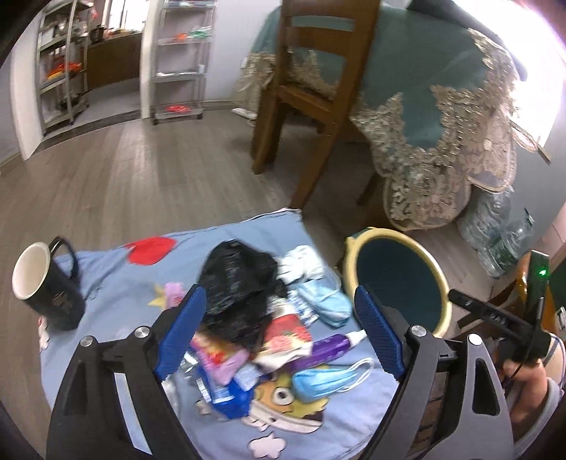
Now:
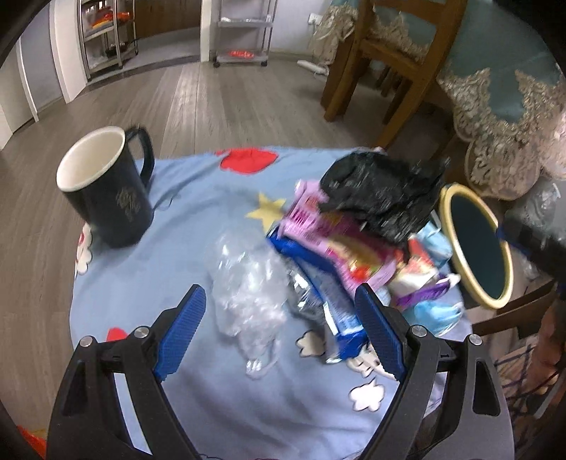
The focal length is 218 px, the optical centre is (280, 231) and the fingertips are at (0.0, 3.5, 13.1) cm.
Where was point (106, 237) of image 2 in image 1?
[55, 324]
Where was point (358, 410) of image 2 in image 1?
[258, 457]
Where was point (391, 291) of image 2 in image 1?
[260, 367]
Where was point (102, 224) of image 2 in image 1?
[50, 315]
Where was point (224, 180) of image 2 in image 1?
[131, 273]
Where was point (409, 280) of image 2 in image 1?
[268, 361]
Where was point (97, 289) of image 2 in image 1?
[56, 361]
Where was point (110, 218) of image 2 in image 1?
[55, 311]
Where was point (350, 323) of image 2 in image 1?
[222, 393]
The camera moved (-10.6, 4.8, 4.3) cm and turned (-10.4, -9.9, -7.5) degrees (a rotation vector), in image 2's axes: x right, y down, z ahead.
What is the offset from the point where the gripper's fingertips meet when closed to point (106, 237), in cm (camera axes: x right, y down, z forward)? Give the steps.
Match in image 1: (55, 324)
Lens distortion: too large to triangulate
Depth: about 18.2 cm
Right of the camera: about -19.0 cm
Down from the camera: about 0.7 cm
Offset = (right, down, depth) - fingertips = (-19.0, 0.7, 18.2) - (0.0, 3.5, 13.1) = (-19.0, -2.8, 5.1) cm
Between the fingers? no
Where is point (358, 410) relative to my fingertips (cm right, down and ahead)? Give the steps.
Match in image 1: (258, 457)
Lens distortion: too large to triangulate
Depth: about 15.5 cm
Right of the camera: about 7.9 cm
Down from the camera: about 18.1 cm
Offset = (right, down, depth) - fingertips = (7.9, 18.1, 15.5) - (0.0, 3.5, 13.1) = (7.9, 14.6, 2.4) cm
Between the fingers? no
